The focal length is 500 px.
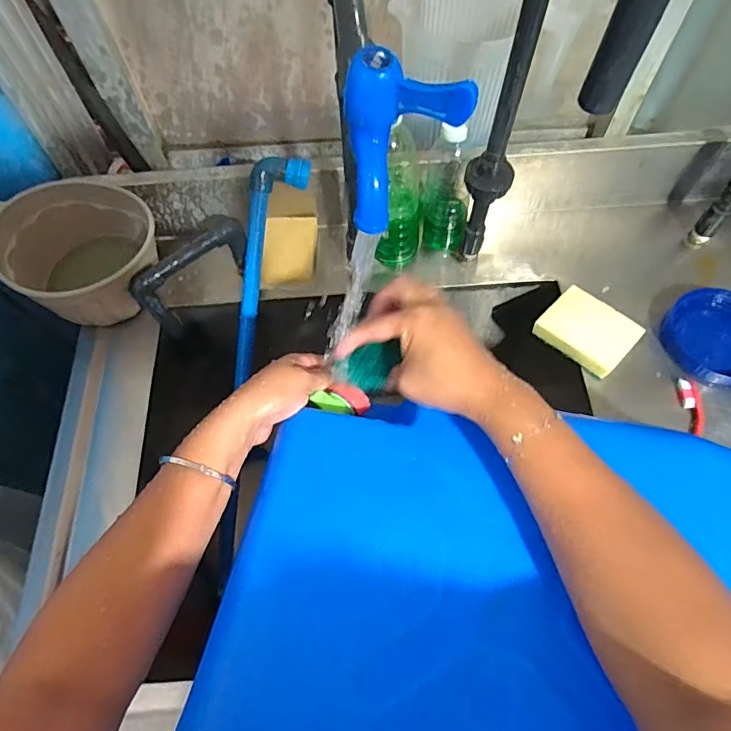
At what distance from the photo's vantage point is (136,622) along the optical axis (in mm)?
330

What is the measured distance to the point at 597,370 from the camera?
0.58 m

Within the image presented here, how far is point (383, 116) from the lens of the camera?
10.14 inches

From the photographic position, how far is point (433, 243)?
68.8 centimetres

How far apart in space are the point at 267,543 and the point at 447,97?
0.31 metres

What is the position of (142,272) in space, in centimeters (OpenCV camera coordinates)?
(-25.9, -10.8, 58.3)

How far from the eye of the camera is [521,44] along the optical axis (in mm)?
418

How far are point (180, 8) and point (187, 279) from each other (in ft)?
1.04

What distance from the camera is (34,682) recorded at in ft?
0.95

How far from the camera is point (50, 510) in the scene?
54.5cm

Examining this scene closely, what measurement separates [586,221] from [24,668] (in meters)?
0.75

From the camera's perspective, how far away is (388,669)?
0.32m

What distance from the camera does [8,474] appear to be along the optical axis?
71.6 centimetres

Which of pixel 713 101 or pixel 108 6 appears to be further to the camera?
pixel 713 101

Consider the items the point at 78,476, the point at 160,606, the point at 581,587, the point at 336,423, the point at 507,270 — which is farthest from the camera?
the point at 507,270

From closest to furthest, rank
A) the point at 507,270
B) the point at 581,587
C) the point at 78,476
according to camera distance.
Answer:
the point at 581,587 < the point at 78,476 < the point at 507,270

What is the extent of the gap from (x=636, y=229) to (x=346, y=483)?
0.58 metres

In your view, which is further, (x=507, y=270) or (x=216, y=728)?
(x=507, y=270)

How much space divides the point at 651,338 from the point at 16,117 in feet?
2.66

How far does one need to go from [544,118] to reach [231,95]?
0.45m

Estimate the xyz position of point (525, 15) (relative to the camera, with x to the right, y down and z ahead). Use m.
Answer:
(0.127, -0.279, 0.400)

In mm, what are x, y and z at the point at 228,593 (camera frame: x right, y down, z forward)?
(-99, 165, 365)

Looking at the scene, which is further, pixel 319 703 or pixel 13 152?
pixel 13 152
